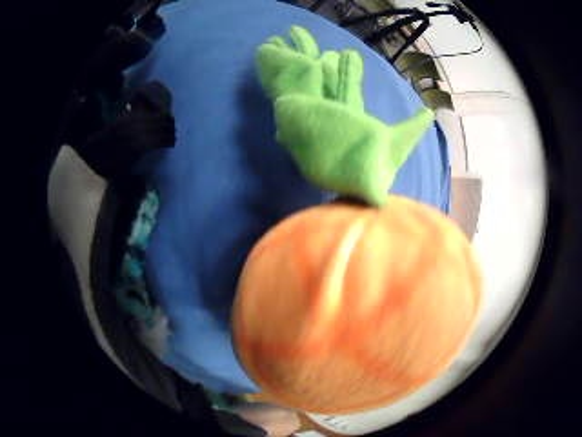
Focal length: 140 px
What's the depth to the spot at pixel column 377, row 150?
0.024 m
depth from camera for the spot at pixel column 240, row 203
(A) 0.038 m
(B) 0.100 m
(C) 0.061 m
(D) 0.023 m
A
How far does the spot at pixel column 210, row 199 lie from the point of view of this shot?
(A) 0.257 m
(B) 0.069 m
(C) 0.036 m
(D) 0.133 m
C
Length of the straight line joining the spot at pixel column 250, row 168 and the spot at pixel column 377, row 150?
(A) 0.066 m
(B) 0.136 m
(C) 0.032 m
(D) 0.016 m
C
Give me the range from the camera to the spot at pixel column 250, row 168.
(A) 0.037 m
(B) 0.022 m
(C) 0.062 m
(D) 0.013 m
A
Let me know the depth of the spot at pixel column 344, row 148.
0.026 m
